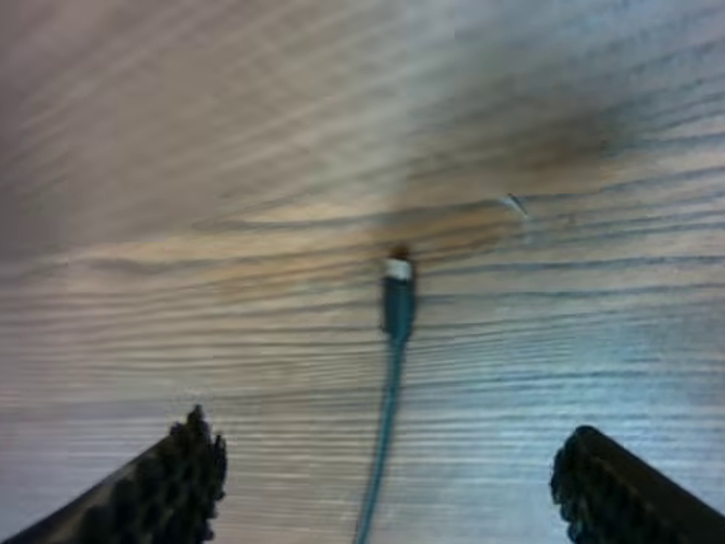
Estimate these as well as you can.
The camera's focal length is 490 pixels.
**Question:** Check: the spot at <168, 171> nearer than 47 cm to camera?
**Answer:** Yes

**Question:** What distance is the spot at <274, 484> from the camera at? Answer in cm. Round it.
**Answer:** 22 cm

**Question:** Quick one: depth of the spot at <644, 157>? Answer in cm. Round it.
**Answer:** 13 cm

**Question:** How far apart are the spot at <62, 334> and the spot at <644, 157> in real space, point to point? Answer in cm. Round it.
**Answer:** 25 cm

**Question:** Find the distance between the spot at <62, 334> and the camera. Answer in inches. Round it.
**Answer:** 9 in

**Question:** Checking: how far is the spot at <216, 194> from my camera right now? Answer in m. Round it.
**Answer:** 0.19 m

